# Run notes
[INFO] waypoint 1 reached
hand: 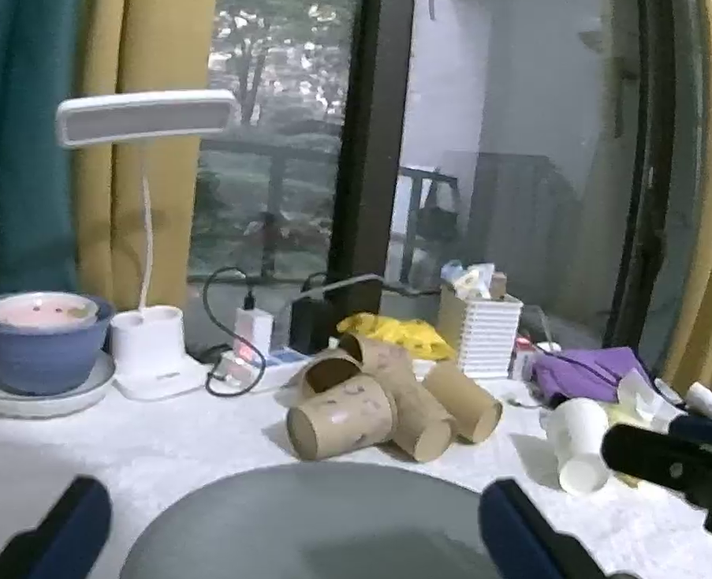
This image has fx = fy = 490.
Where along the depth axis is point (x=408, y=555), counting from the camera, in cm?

About 30.5 centimeters.

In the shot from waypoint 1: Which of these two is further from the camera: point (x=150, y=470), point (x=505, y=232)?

Point (x=505, y=232).

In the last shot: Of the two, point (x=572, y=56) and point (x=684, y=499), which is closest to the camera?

Point (x=684, y=499).

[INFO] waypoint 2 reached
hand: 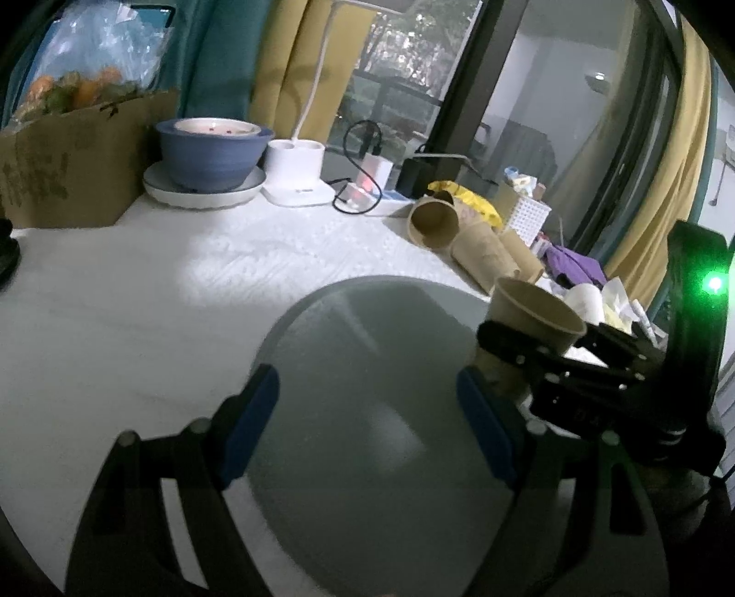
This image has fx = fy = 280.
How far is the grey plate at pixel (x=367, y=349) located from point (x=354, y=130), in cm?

About 49.9 centimeters.

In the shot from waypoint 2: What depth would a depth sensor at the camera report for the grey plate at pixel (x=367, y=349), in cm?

About 20.7 centimeters.

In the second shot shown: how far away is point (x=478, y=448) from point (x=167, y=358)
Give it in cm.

About 21.4 centimeters.

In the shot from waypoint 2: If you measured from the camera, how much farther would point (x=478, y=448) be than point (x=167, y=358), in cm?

About 2.2 centimeters.

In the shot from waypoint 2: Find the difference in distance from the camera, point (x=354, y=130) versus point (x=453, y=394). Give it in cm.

About 32.0 centimeters.

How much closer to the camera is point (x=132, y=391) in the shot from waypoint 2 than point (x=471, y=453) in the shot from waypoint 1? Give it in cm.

35.8 centimeters.

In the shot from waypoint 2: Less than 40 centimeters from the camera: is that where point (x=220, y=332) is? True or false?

True.

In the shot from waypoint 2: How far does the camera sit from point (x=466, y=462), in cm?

About 15.2 centimeters.

